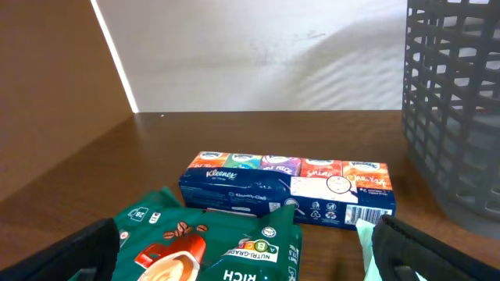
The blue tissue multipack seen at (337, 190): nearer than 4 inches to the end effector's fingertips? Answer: No
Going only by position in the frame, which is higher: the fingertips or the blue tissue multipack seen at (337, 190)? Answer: The blue tissue multipack seen at (337, 190)
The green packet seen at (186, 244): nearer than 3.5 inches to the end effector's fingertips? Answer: No
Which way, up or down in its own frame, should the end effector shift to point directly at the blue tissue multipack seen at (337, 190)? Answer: Down
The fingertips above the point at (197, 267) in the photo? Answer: Yes
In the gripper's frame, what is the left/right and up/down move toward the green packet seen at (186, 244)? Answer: 2.3 inches to the left; 4.4 inches down
